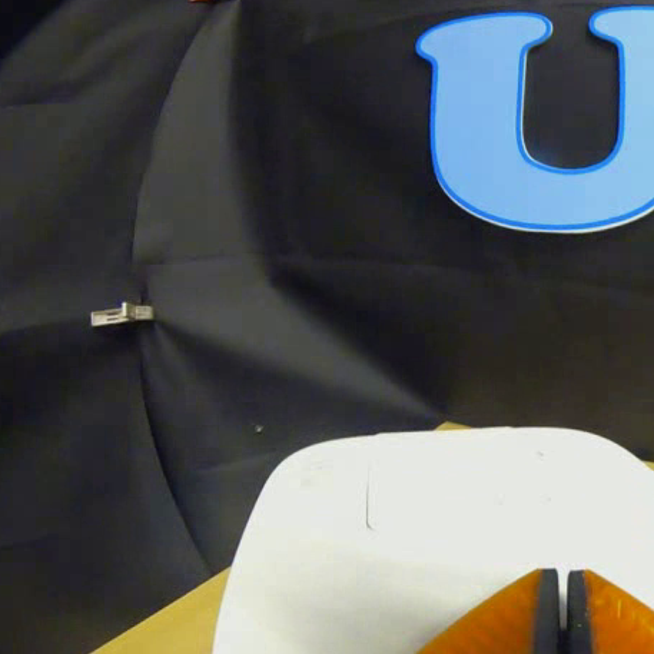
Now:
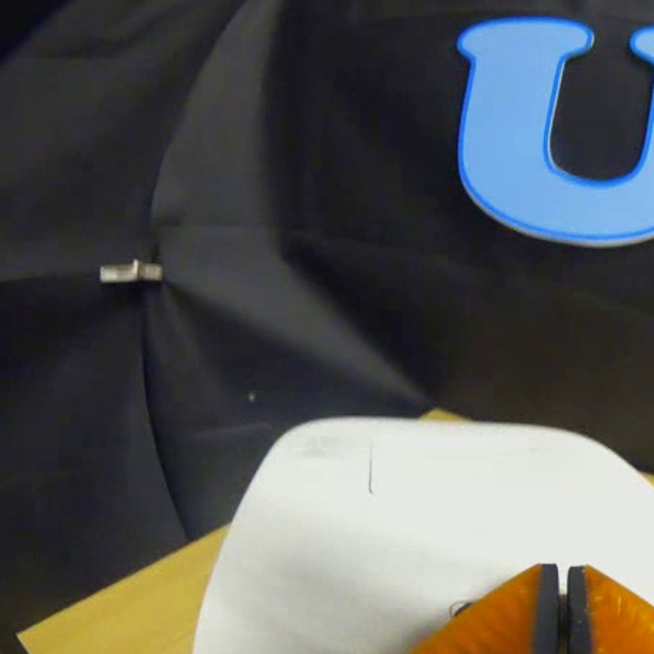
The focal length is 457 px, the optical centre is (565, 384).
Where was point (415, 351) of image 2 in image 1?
[416, 363]
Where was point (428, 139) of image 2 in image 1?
[400, 147]
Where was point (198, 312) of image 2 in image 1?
[194, 348]
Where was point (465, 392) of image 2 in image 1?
[472, 400]
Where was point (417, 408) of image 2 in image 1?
[426, 421]
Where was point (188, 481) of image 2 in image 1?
[205, 517]
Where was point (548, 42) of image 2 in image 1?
[507, 35]
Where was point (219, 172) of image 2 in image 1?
[197, 205]
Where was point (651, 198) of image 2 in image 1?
[635, 178]
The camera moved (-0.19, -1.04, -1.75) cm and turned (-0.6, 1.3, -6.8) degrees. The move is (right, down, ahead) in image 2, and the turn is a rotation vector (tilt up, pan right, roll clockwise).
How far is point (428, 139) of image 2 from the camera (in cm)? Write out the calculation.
In image 1: (400, 147)
Lens distortion: too large to triangulate
Depth by eye ≈ 44.7 cm
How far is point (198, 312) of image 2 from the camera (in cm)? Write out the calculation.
In image 1: (194, 348)
Lens distortion: too large to triangulate
Depth by eye ≈ 53.2 cm
